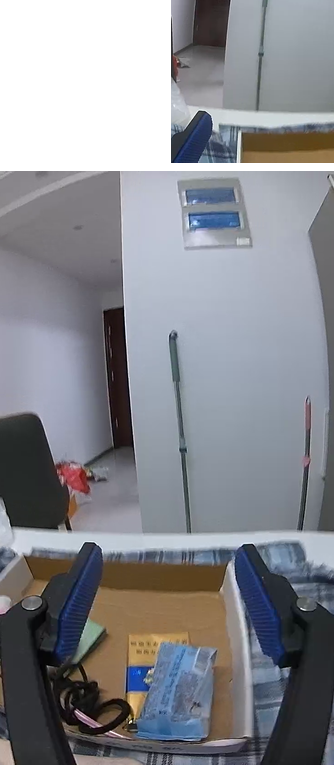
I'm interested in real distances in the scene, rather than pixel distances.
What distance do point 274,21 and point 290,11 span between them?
12.7cm

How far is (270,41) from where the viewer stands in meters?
1.30

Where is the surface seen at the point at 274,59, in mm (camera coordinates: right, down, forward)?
(155, -158, 1337)

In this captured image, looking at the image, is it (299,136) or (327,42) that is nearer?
(299,136)

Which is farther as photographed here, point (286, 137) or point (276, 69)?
point (276, 69)

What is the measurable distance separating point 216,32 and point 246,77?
273.8cm

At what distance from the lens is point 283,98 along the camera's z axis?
144.0 centimetres

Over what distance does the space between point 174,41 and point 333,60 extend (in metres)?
2.68

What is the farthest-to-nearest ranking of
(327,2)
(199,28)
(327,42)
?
(199,28) → (327,42) → (327,2)

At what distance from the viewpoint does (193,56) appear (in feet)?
11.11

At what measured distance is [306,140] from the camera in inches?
11.08

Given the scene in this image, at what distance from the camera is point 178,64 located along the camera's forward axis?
271.9 cm

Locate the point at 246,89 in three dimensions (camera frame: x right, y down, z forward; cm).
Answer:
(-4.7, 6.3, 144.1)

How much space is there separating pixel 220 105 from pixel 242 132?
172.6 centimetres

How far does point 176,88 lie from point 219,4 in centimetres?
367.7

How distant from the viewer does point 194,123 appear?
0.10 m

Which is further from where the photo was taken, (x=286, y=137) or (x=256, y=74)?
(x=256, y=74)

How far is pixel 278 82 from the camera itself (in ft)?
4.58

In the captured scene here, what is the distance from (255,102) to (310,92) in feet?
1.41

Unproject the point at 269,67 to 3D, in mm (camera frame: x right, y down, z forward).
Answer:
(117, -102, 1360)

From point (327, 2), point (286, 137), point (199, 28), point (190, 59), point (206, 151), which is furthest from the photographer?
point (199, 28)

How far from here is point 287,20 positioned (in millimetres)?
1239

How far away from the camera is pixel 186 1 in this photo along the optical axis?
10.606ft
